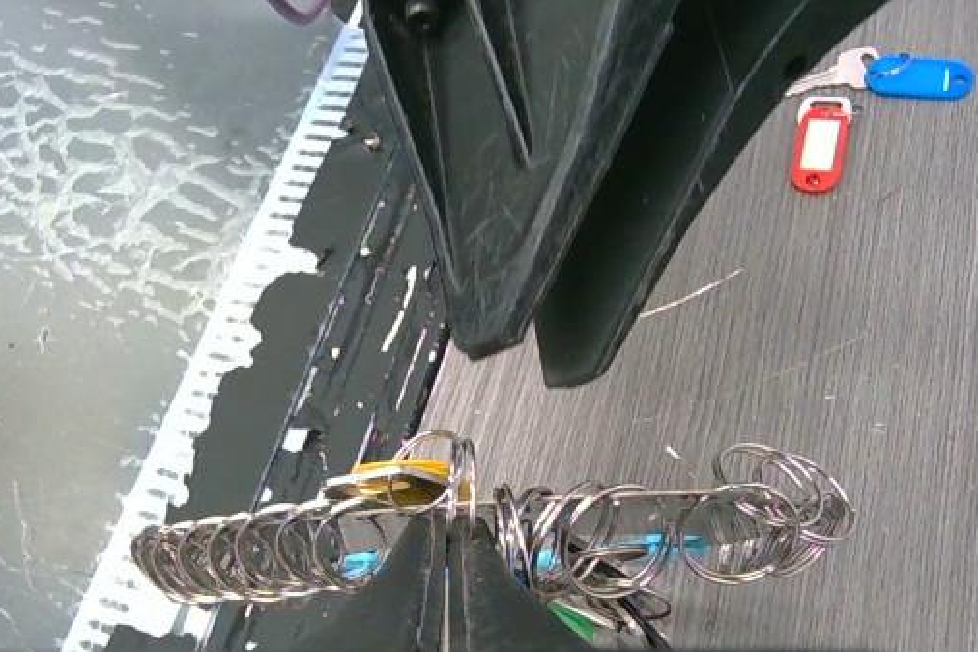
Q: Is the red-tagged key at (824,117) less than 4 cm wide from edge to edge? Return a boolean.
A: true
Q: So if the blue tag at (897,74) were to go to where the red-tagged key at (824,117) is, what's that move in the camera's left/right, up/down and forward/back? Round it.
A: left: 4 cm, down: 2 cm and back: 0 cm
